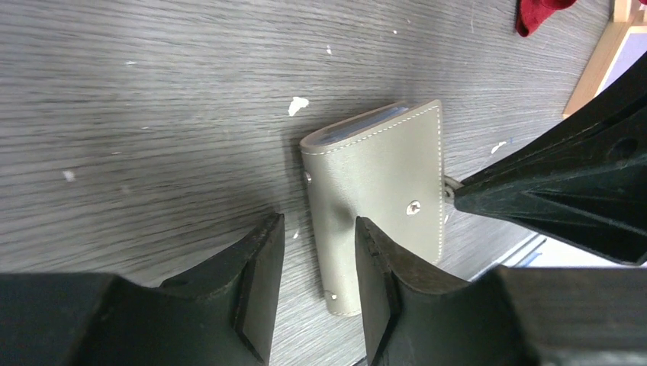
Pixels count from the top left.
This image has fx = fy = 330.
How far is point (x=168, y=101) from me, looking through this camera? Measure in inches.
It's roughly 4.1 inches from the lens.
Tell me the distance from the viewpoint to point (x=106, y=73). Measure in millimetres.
Approximately 92 millimetres.
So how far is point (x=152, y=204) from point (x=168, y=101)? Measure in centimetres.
That's roughly 3.5 centimetres.
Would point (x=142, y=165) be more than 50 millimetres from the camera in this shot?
Yes.
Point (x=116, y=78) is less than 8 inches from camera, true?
Yes.
